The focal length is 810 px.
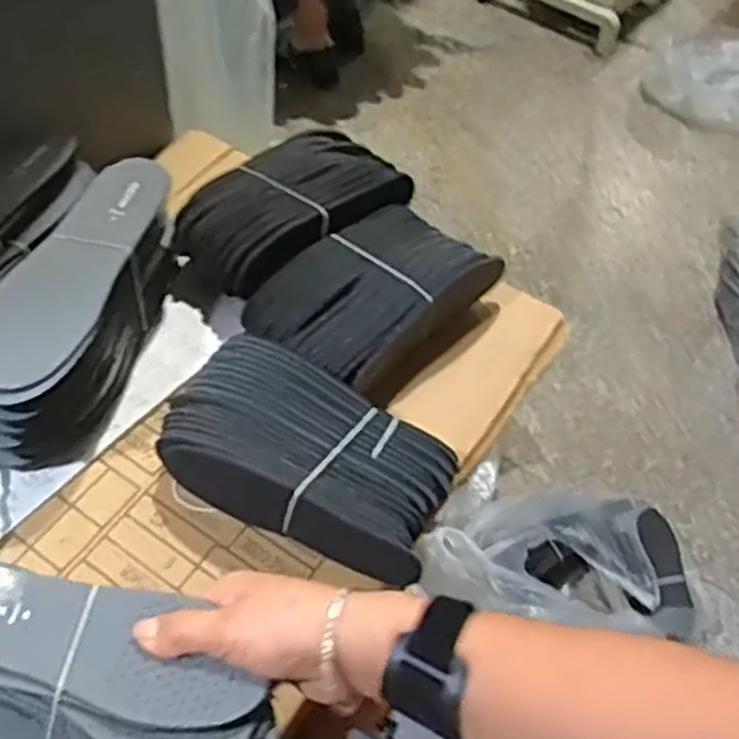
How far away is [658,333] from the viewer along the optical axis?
5.147 feet

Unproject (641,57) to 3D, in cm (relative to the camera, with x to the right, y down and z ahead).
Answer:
(71.9, -82.6, 213.7)

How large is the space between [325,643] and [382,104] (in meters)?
1.72

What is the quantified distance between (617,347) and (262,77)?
2.886ft

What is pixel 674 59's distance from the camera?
6.732 ft

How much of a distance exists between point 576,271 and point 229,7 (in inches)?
37.41

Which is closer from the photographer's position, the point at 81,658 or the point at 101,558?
the point at 81,658

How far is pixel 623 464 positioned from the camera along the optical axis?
1.35m

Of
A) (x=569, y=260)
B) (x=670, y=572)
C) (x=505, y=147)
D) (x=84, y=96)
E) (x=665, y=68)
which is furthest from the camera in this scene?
(x=665, y=68)

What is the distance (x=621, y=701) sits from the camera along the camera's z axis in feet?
1.07

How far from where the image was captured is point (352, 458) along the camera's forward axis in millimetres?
544

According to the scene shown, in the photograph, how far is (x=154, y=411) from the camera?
61.9cm

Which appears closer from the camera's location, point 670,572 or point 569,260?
point 670,572

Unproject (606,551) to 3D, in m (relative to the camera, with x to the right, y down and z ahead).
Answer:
(0.327, 0.251, 1.152)

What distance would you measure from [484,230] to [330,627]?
1.39 metres

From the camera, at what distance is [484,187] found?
1768 millimetres

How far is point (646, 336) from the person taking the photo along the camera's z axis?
1.57m

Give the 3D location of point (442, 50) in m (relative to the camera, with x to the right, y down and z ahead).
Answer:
(0.196, -0.856, 2.141)

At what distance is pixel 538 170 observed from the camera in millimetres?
1820

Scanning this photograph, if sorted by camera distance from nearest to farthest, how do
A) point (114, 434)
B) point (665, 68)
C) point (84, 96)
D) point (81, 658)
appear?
point (81, 658) → point (114, 434) → point (84, 96) → point (665, 68)

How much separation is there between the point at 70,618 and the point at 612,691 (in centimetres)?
27.1

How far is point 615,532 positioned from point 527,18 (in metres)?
1.71

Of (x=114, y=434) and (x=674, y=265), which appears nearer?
(x=114, y=434)
